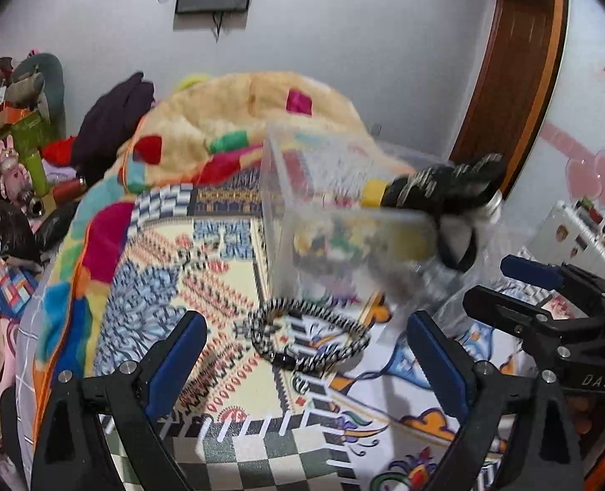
Does point (x=94, y=262) fall at a range of less than 50 cm from the camera? True or false? -> True
Give me the direct distance from point (x=428, y=84) to point (x=146, y=266). -> The distance is about 216.7 cm.
how about point (x=428, y=84), is it farther than 60 cm from the camera
True or false? -> True
Camera distance of point (x=265, y=448)? -> About 9.3 cm from the camera.
If you measured from the camera, would point (x=146, y=266) or point (x=331, y=47) be closer? -> The nearer one is point (x=146, y=266).
Camera-to-point (x=151, y=141) range? -> Its depth is about 51.4 cm.
If you measured straight from point (x=331, y=47) to point (x=94, y=262) with a ruler, what would you get? -> Just about 162.5 cm.
